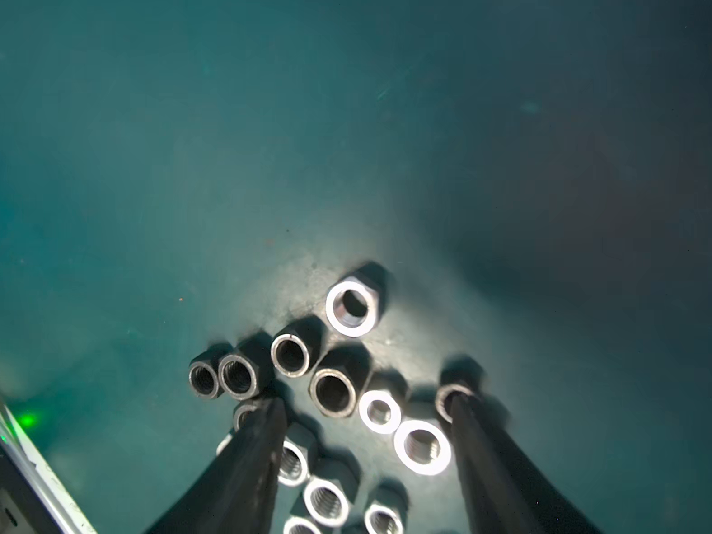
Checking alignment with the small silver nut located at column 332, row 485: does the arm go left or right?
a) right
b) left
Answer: b
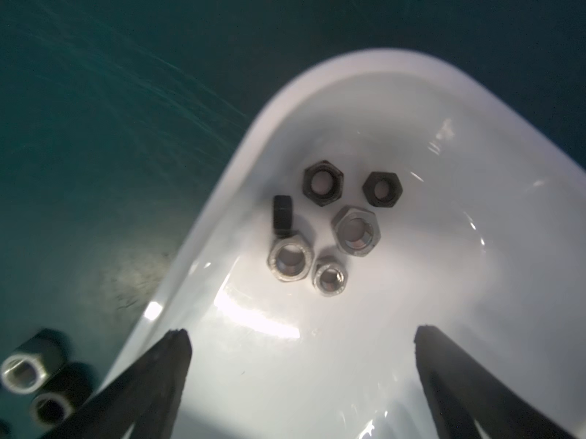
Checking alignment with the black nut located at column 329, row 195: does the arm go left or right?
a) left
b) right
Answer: b
